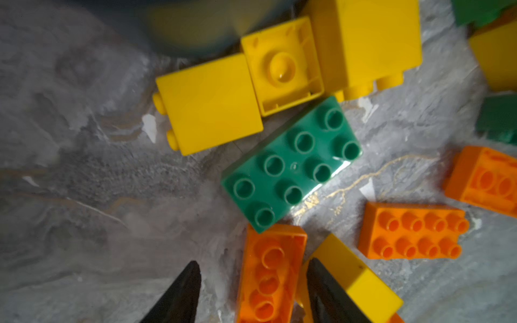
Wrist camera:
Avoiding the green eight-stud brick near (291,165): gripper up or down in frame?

down

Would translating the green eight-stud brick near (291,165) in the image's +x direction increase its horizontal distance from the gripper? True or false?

true

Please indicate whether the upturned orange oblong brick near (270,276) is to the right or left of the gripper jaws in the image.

right

